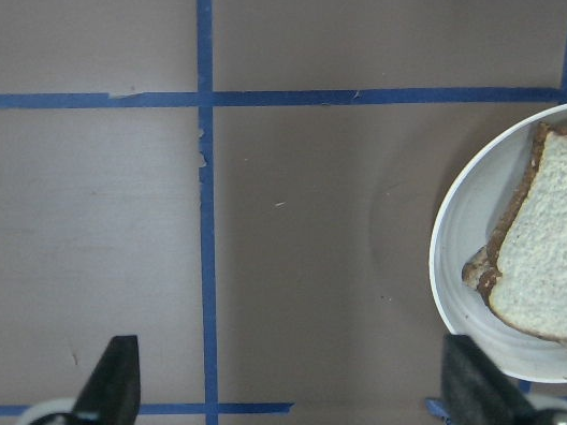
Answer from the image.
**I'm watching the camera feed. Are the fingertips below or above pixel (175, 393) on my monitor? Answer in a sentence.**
In the frame, the fingertips are above pixel (175, 393).

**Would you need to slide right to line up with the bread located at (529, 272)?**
yes

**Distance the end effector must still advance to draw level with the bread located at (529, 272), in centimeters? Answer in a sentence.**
The forward offset of the bread located at (529, 272) from the gripper's fingertips along the approach axis is 16.2 centimeters.

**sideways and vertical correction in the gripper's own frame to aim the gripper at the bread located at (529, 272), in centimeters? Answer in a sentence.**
Aligning the claw with the bread located at (529, 272) in the gripper's frame takes 17.0 centimeters right and 2.8 centimeters down.

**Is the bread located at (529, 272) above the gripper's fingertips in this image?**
Yes.

